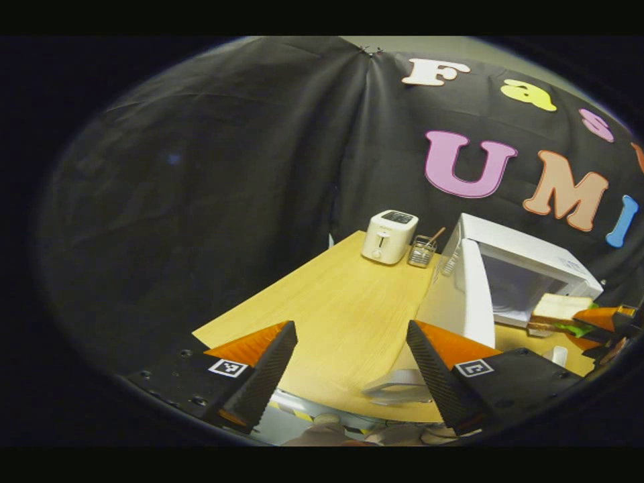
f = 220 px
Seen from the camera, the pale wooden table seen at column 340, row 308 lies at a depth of 45.5 cm.
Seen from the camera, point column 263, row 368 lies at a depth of 8.2 cm.
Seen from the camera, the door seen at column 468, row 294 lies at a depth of 17.8 cm.
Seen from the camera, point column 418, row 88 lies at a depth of 52.4 cm.
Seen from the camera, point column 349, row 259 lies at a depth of 65.9 cm.
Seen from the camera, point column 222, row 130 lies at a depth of 42.5 cm.
